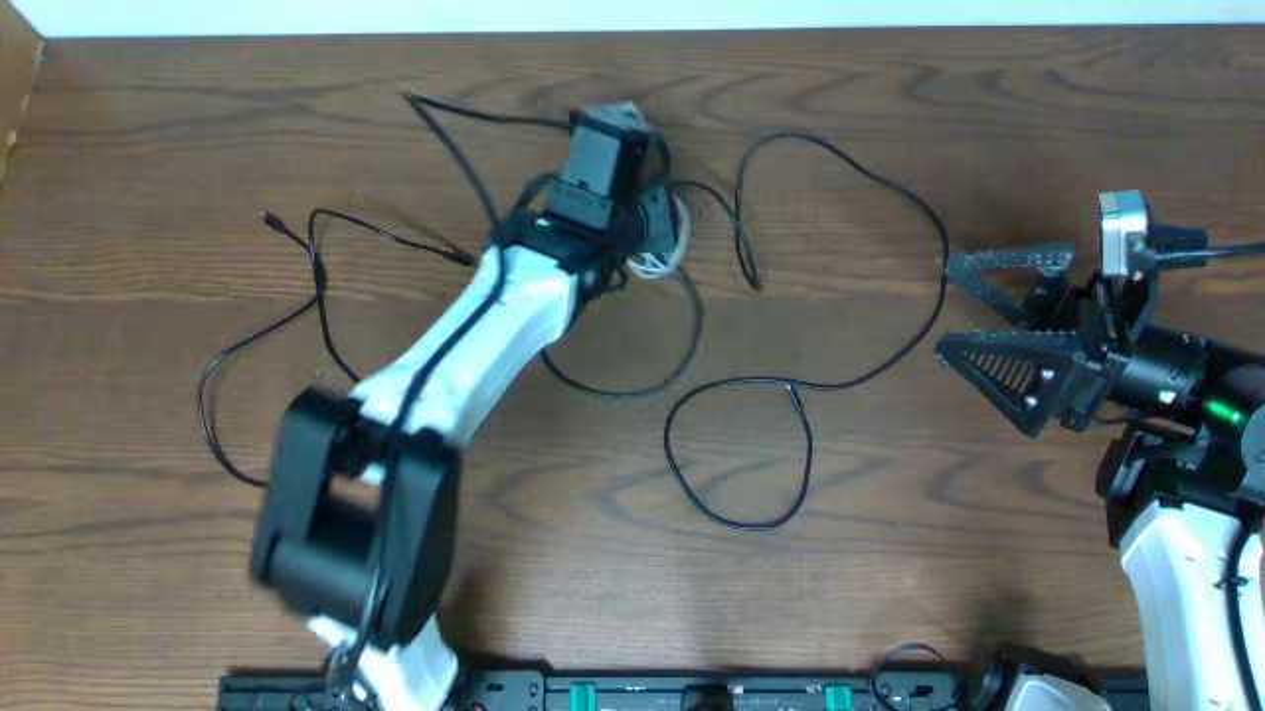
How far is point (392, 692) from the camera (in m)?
0.609
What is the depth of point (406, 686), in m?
0.614
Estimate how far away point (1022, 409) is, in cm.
54.5
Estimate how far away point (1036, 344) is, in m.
0.524
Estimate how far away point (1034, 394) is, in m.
0.541
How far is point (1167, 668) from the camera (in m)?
0.488
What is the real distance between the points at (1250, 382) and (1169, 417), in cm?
6.9
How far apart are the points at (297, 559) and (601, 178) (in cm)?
32.9
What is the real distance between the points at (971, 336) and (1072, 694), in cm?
30.1
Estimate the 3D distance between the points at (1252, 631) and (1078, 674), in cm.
23.0
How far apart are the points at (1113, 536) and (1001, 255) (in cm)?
19.7
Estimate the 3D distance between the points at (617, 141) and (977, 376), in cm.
28.8
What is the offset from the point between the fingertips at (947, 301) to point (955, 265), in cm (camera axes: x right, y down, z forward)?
1.8, -2.7, 3.5
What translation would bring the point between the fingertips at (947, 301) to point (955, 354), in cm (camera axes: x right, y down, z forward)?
-0.9, 3.5, -4.0
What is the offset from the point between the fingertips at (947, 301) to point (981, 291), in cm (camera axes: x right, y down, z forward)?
3.8, -0.9, 4.0
